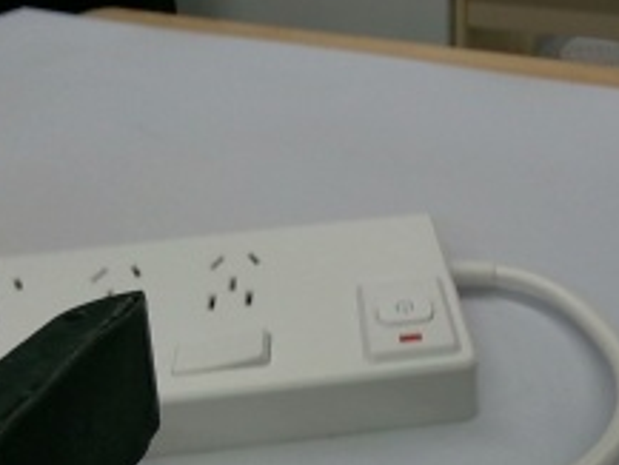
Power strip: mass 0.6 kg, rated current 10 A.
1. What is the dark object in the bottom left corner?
A gripper finger
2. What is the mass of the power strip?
The power strip has a mass of 0.6 kg.
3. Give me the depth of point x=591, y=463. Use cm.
~15.3 cm
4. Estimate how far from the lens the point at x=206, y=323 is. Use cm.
~20.8 cm
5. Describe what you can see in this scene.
A white power strip lies on a pale tabletop with a wood-coloured edge, and its cord curves away on the right. A dark gripper finger reaches in from the lower left and covers part of it. The background is blurry, with a dark shape at the top left and a wood-coloured piece of furniture at the top right.
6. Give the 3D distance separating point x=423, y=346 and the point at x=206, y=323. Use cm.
~7.2 cm
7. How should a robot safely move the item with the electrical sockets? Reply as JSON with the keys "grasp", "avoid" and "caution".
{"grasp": "hold the long sides of the plastic body", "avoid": "pulling on the cord or poking anything into the socket holes", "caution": "treat it as live and keep it dry"}
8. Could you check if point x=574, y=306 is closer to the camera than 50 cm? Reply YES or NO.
YES
